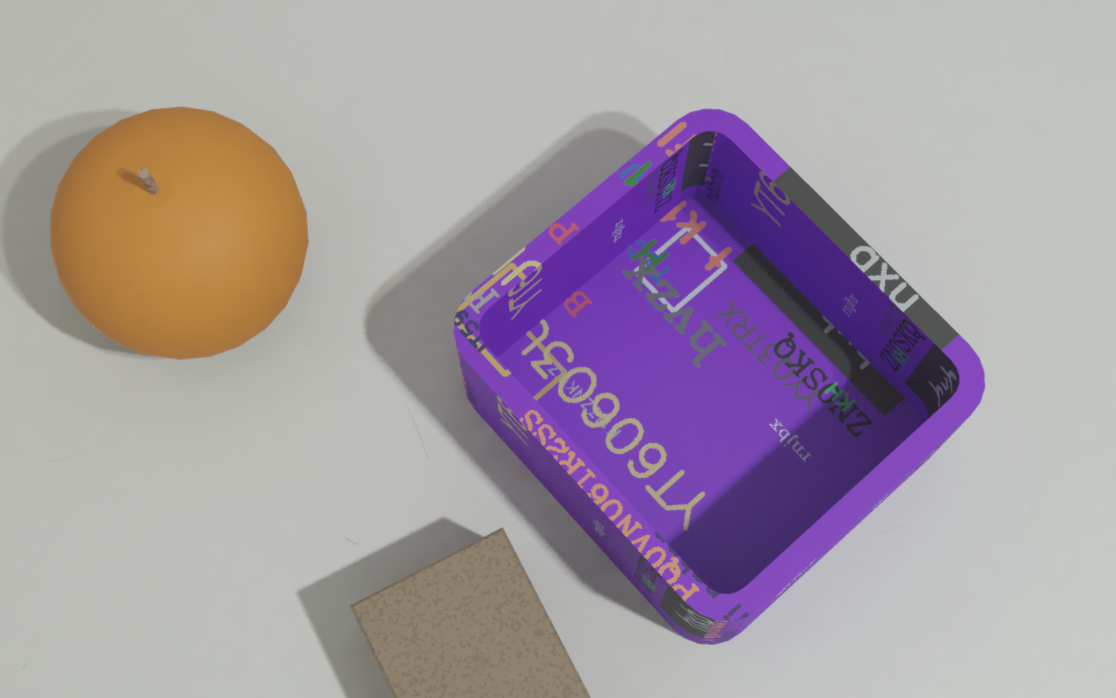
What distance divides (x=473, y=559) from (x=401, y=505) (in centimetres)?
4.1

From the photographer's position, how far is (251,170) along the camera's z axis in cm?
39.8

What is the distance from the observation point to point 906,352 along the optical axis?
0.408 meters

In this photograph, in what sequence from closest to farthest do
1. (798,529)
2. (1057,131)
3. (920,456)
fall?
(920,456), (798,529), (1057,131)

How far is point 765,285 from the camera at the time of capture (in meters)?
0.440

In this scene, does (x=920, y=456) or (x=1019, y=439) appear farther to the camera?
(x=1019, y=439)

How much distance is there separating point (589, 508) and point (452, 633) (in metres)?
0.044

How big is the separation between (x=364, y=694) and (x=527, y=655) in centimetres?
5.1

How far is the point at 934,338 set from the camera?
0.390 meters

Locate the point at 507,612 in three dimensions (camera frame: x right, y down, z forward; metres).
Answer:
(-0.012, 0.062, 0.388)

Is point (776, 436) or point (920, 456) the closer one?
point (920, 456)

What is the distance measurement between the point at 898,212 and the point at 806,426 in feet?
0.220

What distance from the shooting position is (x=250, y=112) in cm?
45.7

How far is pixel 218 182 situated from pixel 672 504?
5.49 inches

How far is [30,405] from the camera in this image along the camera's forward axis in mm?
433

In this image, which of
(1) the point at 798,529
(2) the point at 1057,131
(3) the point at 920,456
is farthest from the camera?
(2) the point at 1057,131

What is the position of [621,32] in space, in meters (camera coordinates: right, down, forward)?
(0.018, -0.089, 0.465)

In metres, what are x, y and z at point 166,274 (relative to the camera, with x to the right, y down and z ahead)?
(-0.092, -0.018, 0.387)

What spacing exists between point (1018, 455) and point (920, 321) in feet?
0.202

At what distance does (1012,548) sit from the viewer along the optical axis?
1.385 feet

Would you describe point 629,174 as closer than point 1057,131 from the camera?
Yes

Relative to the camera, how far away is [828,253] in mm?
404

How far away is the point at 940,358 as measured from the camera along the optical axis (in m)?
0.393
